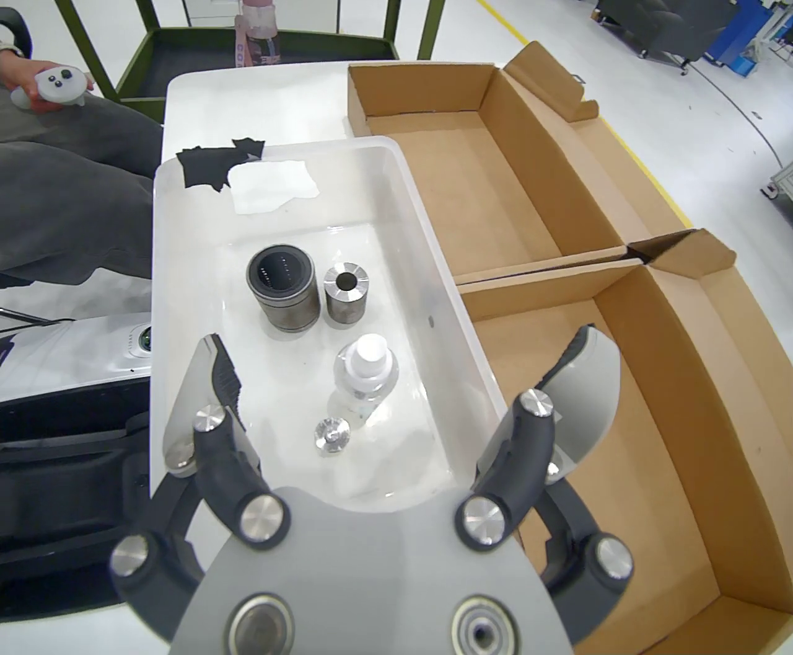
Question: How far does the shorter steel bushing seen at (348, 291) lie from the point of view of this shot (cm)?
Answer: The shorter steel bushing seen at (348, 291) has a depth from the camera of 26.5 cm.

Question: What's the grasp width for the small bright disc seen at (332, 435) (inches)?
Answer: The real width of the small bright disc seen at (332, 435) is roughly 1.0 in.

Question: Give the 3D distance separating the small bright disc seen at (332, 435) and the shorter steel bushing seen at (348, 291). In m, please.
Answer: The distance separating the small bright disc seen at (332, 435) and the shorter steel bushing seen at (348, 291) is roughly 0.121 m.

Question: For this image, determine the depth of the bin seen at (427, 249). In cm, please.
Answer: From the viewpoint of this photo, the bin seen at (427, 249) is 22.2 cm away.

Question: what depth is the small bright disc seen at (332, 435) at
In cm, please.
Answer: The camera is separated from the small bright disc seen at (332, 435) by 20.6 cm.

